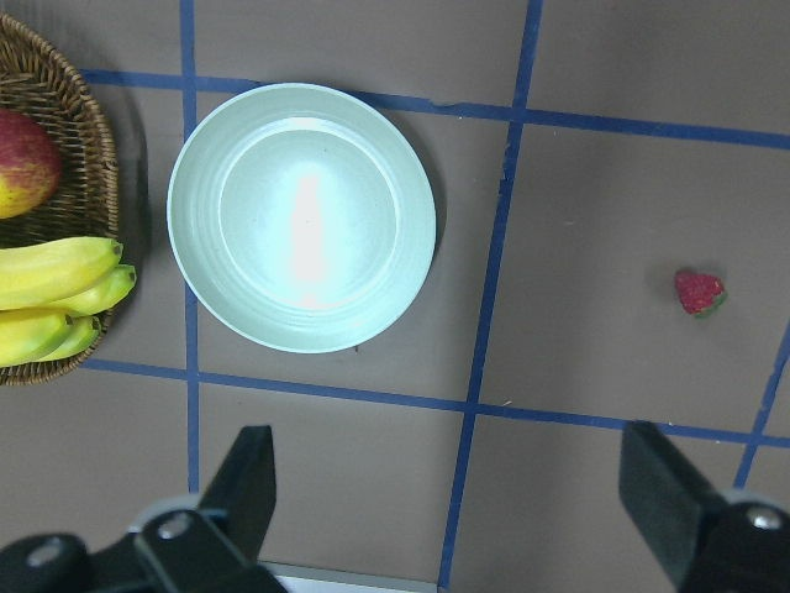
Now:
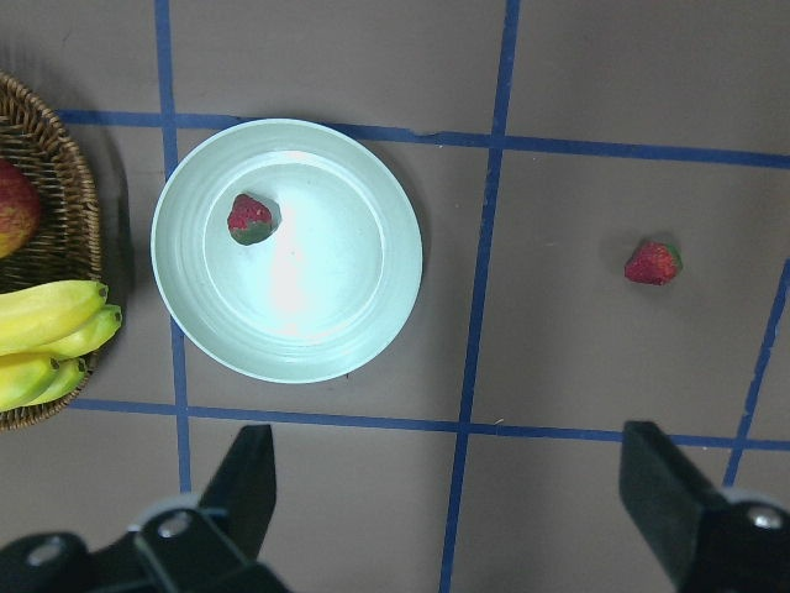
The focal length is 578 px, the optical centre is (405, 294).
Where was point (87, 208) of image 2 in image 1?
[106, 167]
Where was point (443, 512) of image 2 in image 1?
[448, 491]
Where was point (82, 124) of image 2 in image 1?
[104, 84]
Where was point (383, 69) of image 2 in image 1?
[405, 37]
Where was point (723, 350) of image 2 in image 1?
[744, 341]
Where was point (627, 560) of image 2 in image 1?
[633, 552]
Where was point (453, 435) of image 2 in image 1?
[460, 415]
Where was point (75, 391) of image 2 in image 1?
[89, 349]
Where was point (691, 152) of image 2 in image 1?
[720, 134]
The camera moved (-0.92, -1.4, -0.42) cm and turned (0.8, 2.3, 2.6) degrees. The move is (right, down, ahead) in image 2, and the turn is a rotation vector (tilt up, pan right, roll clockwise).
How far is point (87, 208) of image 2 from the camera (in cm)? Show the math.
Same point in image 1: (106, 167)
Lens distortion: small
Without the rotation = (106, 167) rotated by (-0.8, -2.3, -2.6) degrees = (71, 187)
Parallax in y = 187 − 208 = -21 px
Pixels from centre = 187 − 294 = -107 px
Depth = (focal length × move down − pixels from centre × move ahead) ÷ parallax = (578 × (-1.4) − (-107) × (-0.42)) ÷ (-21) = (-809.2 − 44.94) ÷ (-21) = -854.14 ÷ (-21) = 40.7 cm
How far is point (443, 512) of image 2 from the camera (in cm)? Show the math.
Same point in image 1: (448, 491)
Lens distortion: small
Without the rotation = (448, 491) rotated by (-0.8, -2.3, -2.6) degrees = (434, 498)
Parallax in y = 498 − 512 = -14 px
Pixels from centre = 498 − 294 = 204 px
Depth = (focal length × move down − pixels from centre × move ahead) ÷ parallax = (578 × (-1.4) − 204 × (-0.42)) ÷ (-14) = (-809.2 − (-85.68)) ÷ (-14) = -723.52 ÷ (-14) = 51.7 cm
